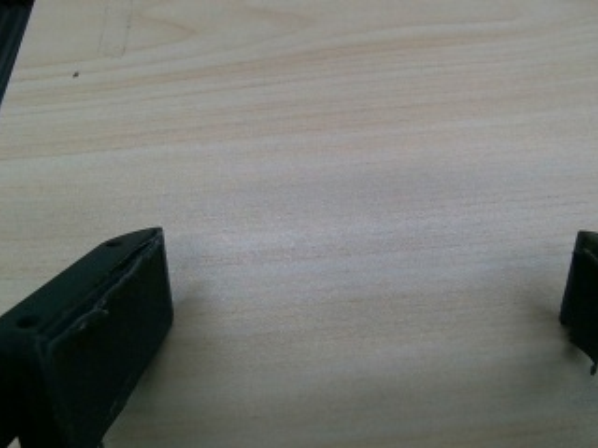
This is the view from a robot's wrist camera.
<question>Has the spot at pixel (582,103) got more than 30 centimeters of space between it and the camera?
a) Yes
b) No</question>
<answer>b</answer>
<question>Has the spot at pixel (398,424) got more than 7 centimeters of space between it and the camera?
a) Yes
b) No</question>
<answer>a</answer>
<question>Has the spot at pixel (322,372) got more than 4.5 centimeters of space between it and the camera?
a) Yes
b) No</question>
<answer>a</answer>
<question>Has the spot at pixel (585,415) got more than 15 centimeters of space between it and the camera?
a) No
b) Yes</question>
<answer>a</answer>
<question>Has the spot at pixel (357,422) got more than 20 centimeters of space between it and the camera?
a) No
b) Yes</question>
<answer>a</answer>
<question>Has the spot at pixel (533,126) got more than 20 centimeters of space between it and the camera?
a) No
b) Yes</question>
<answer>a</answer>
